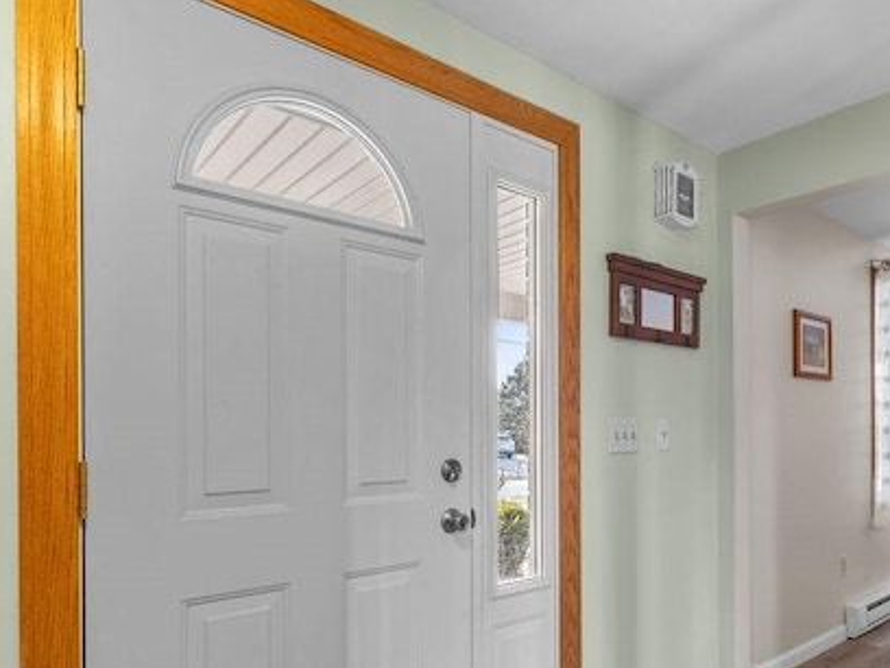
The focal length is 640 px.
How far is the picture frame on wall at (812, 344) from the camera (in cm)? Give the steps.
Edge pixels: (812, 312), (813, 379)
Physical size ≈ 35.3 cm
Size in the image = √((813 - 812)² + (379 - 312)²) = 67 px
Depth = focal length · physical size / size in the image = 640 · 35.3 / 67 = 337.2 cm
